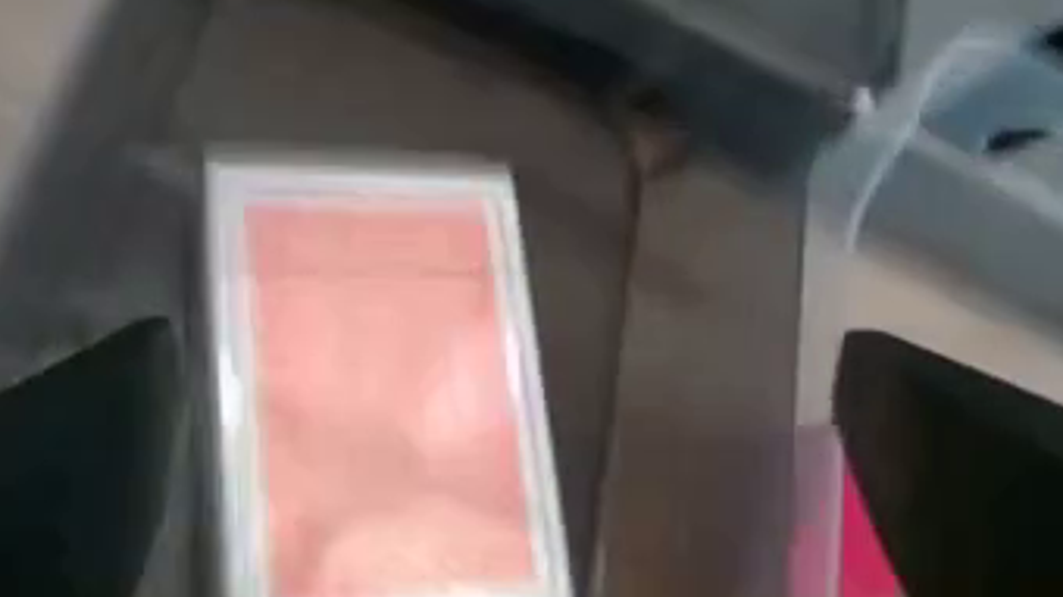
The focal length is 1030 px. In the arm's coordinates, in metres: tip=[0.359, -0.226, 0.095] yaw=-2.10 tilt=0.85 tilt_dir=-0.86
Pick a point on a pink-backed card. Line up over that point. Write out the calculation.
Pink-backed card: at (370, 404)
Where the gripper would land: (313, 482)
Offset right in the picture ~ 0.011 m
Offset up in the picture ~ 0.015 m
Picture right, in the arm's axes = (cos(yaw), sin(yaw)) = (cos(-2.10), sin(-2.10)) = (-0.505, -0.863)
Picture up, in the arm's axes = (-sin(yaw), cos(yaw)) = (0.863, -0.505)
Move = offset right * picture right + offset up * picture up = 0.011 * (-0.505, -0.863) + 0.015 * (0.863, -0.505) = (0.007, -0.017) m
New position = tip + move = (0.359, -0.226) + (0.007, -0.017) = (0.366, -0.243) m
Distance to move = sqrt(0.007**2 + (-0.017)**2) = 0.018 m
Already lined up (within 0.02 m)? 0.018 < 0.02, so yes
